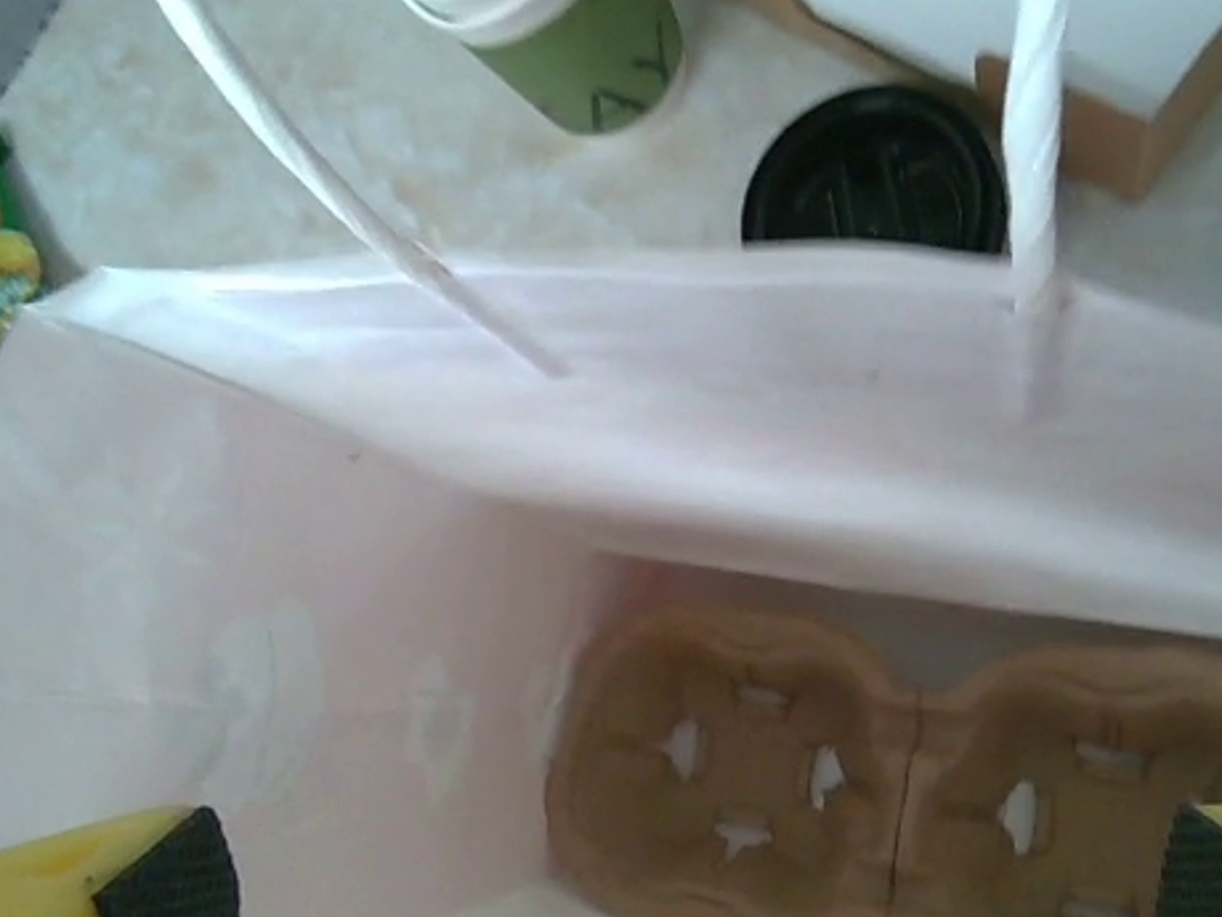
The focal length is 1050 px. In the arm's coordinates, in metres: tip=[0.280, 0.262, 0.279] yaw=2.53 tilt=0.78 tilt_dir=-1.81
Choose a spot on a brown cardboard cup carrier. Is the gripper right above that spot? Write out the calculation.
Brown cardboard cup carrier: at (933, 801)
Spot straight below the gripper: (960, 778)
Error right in the image ≈ -0.008 m
Error up in the image ≈ -0.007 m
Image right, in the arm's axes = (cos(yaw), sin(yaw)) = (cos(2.53), sin(2.53)) = (-0.819, 0.574)
Image up, in the arm's axes = (-sin(yaw), cos(yaw)) = (-0.574, -0.819)
Move = error right × image right + error up × image up = -0.008 × (-0.819, 0.574) + (-0.007) × (-0.574, -0.819) = (0.011, 0.001) m
Target = tip + move = (0.280, 0.262) + (0.011, 0.001) = (0.291, 0.263) m
Length of the move = √(0.011² + 0.001²) = 0.011 m
Lined up (within 0.02 m)? 0.011 < 0.02, so yes
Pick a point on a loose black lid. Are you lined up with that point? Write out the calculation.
Loose black lid: at (875, 176)
Spot straight below the gripper: (960, 778)
Error right in the image ≈ -0.017 m
Error up in the image ≈ 0.204 m
Image right, in the arm's axes = (cos(yaw), sin(yaw)) = (cos(2.53), sin(2.53)) = (-0.819, 0.574)
Image up, in the arm's axes = (-sin(yaw), cos(yaw)) = (-0.574, -0.819)
Move = error right × image right + error up × image up = -0.017 × (-0.819, 0.574) + 0.204 × (-0.574, -0.819) = (-0.103, -0.177) m
Target = tip + move = (0.280, 0.262) + (-0.103, -0.177) = (0.177, 0.085) m
Length of the move = √((-0.103)² + (-0.177)²) = 0.205 m
Lined up (within 0.02 m)? 0.205 ≥ 0.02, so no
